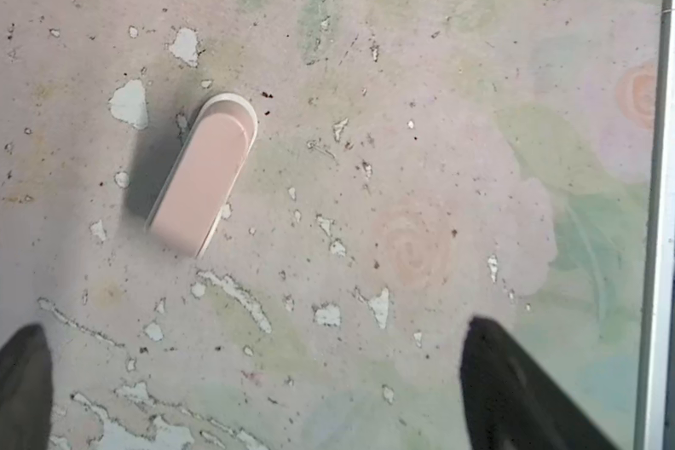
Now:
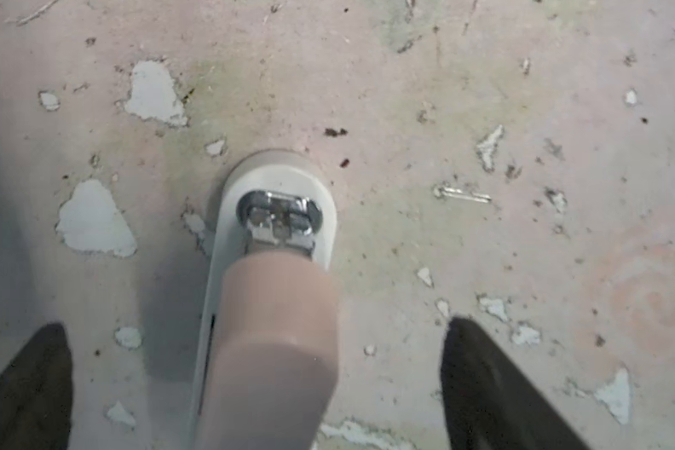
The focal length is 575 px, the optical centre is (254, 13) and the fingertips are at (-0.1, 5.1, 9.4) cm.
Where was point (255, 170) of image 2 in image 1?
[225, 94]
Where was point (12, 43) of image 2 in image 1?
out of view
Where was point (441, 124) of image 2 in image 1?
[318, 108]
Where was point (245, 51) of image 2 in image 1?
[235, 39]
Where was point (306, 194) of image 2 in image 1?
[245, 115]
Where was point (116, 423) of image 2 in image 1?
[93, 235]
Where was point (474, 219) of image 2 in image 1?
[324, 166]
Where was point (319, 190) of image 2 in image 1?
[252, 115]
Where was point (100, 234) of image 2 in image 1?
[131, 112]
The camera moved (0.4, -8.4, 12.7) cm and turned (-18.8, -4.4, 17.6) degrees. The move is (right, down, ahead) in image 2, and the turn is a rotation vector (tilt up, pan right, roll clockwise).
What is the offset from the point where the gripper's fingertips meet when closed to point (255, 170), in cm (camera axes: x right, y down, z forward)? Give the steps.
In image 1: (225, 94)
Lens distortion: small
With the camera's turn undone = (225, 94) rotated by (18.8, 4.4, -17.6) degrees = (266, -95)
Disparity in y = -95 - 170 = -265 px
Pixels from centre = -95 - 13 = -108 px
Depth = (focal length × move down - pixels from centre × move ahead) / disparity = (575 × (-8.4) - (-108) × 12.7) / (-265) = (-4830 - (-1371.6)) / (-265) = -3458.4 / (-265) = 13.1 cm
Right of the camera ≈ 0.0 cm
Down from the camera ≈ 3.3 cm
From the fingertips = (right, down, depth) - fingertips = (0.0, 3.3, 13.1) - (-0.1, 5.1, 9.4) = (0.1, -1.8, 3.7) cm
Between the fingers? no
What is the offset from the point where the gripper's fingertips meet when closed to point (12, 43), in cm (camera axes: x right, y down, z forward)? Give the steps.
In image 1: out of view, so can't triangulate
Estimated depth ≈ 13.3 cm
Right of the camera = (x - centre x) × depth / focal length = (12 - 254) × 13.3 / 575 = -5.6 cm
Down from the camera = (y - centre y) × depth / focal length = (43 - 13) × 13.3 / 575 = 0.7 cm
From the fingertips = (right, down, depth) - fingertips = (-5.6, 0.7, 13.3) - (-0.1, 5.1, 9.4) = (-5.5, -4.4, 3.9) cm
Between the fingers? no
